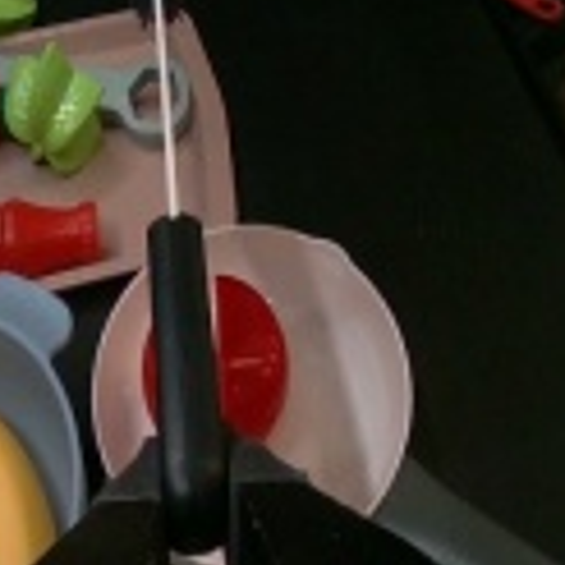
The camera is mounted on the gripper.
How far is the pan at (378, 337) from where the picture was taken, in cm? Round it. It's about 27 centimetres away.
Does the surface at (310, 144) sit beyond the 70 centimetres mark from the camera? No
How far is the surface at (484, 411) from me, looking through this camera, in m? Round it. Approximately 0.29 metres.
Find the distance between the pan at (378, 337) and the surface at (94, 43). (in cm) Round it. Somewhere around 22 centimetres.
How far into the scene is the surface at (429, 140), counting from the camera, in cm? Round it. It's roughly 36 centimetres from the lens.
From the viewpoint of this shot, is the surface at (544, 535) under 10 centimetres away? No
